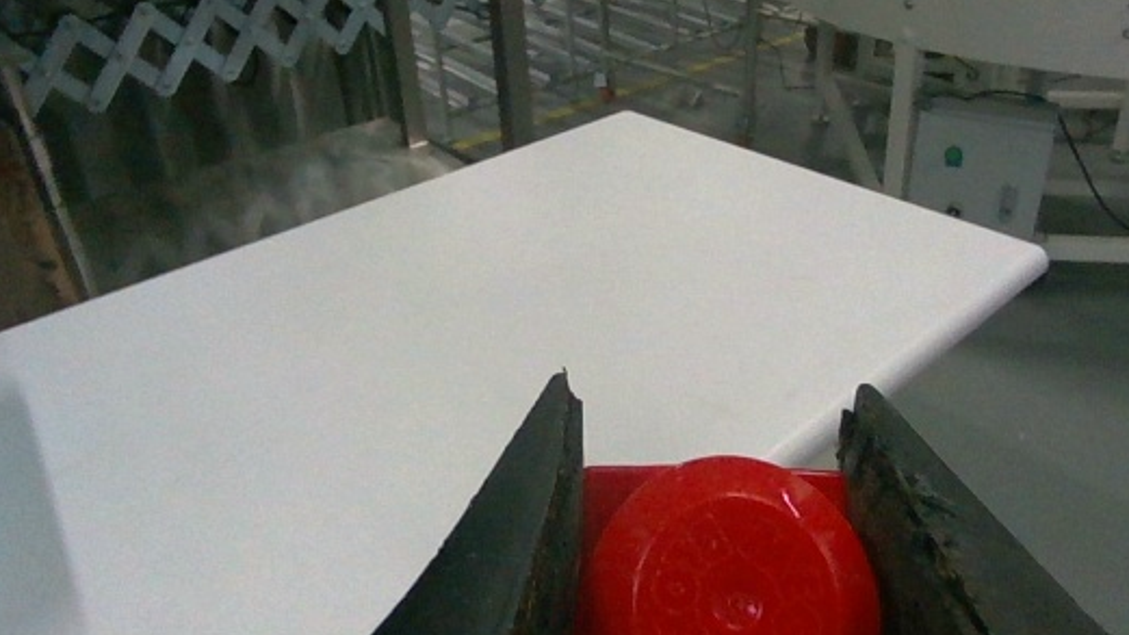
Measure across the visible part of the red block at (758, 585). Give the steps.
Actual span: about 2.6 cm
Opposite edges: (581, 585), (876, 585)
Apparent span = 876 - 581 = 295 px
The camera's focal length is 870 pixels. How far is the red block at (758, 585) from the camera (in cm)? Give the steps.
Depth = focal length * actual span / apparent span = 870 * 2.6 / 295 = 7.7 cm
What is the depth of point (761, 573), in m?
0.07
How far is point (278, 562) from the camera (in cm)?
43.4
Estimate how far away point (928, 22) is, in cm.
161.8
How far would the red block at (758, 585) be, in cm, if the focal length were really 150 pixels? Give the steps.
Depth = focal length * actual span / apparent span = 150 * 2.6 / 295 = 1.3 cm
